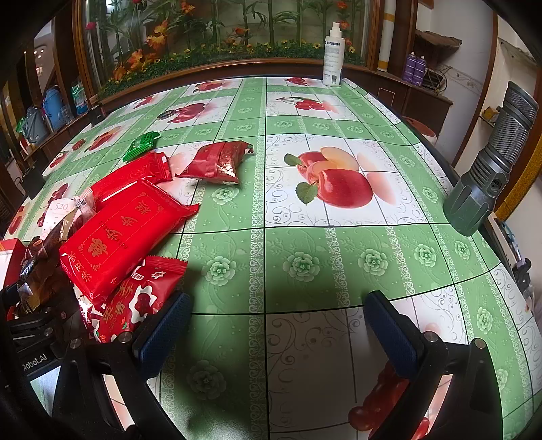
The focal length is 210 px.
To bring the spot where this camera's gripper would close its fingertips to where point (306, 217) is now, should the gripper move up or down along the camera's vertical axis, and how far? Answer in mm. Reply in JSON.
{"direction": "up", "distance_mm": 48}

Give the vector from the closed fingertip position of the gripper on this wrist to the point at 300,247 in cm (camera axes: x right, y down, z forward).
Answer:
(1.4, -2.7, 0.3)

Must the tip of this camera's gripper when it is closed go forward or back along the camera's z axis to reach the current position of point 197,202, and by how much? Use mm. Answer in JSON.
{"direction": "forward", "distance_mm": 28}

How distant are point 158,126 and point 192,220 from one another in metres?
0.241

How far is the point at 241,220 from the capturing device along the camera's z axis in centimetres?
14.5

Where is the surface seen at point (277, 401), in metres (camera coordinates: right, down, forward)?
(0.000, 0.083, 0.078)

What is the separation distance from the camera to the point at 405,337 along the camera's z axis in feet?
0.206

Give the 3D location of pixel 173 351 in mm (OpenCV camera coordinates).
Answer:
(-57, 65, 91)

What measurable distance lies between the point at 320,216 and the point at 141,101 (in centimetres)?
58.7

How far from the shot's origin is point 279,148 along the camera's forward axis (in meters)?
0.200

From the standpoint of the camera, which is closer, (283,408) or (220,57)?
(283,408)

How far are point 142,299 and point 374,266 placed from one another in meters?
0.138

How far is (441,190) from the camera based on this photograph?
0.569ft

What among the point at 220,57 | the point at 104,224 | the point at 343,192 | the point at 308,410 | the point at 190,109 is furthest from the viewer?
the point at 220,57

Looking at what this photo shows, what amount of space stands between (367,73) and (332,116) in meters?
1.016

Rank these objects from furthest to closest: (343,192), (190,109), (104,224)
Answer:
(190,109) > (343,192) > (104,224)

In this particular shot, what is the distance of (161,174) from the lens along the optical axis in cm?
17.0

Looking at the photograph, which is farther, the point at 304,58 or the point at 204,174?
the point at 304,58

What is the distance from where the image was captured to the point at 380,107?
286 millimetres

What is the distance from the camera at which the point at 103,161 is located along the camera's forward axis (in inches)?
8.53

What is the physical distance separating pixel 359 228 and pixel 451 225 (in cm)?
10.4

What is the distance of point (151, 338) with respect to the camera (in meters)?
0.064

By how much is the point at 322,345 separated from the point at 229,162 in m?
0.138

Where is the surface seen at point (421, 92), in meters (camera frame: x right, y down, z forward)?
(0.839, -0.814, 0.770)

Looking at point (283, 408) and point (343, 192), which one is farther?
point (343, 192)

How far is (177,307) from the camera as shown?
90mm

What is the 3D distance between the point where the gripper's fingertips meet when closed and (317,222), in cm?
5.4
